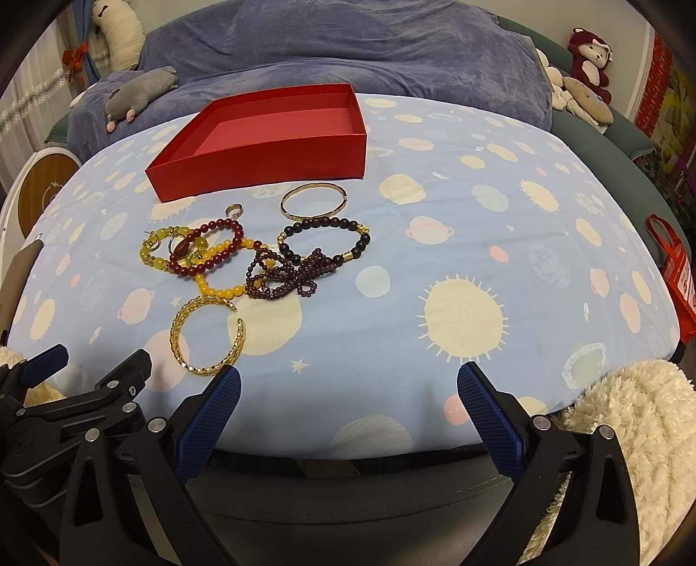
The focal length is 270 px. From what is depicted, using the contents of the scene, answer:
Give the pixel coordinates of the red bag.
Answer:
(679, 279)

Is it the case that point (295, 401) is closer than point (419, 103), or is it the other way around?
point (295, 401)

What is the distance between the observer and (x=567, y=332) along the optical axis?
0.167 metres

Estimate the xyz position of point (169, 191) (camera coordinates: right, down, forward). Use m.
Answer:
(-0.202, -0.114, 0.237)

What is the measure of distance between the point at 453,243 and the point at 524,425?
173mm

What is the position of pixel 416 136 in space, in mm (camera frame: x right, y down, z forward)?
(95, -222, 328)

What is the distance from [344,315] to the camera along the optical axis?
176 mm

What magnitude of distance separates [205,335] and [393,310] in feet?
0.426

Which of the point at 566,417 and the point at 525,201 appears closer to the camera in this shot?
the point at 566,417

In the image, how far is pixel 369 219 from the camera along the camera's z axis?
22.6 cm

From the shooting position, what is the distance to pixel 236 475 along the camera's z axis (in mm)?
122

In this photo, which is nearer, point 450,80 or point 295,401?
point 295,401

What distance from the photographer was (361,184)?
10.04 inches

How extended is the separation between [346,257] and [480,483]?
17.9cm

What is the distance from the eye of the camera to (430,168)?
27.8 cm

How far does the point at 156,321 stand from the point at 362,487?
0.184 meters

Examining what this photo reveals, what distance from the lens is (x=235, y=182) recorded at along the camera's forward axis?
24.7 centimetres

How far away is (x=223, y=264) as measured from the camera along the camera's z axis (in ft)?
0.653
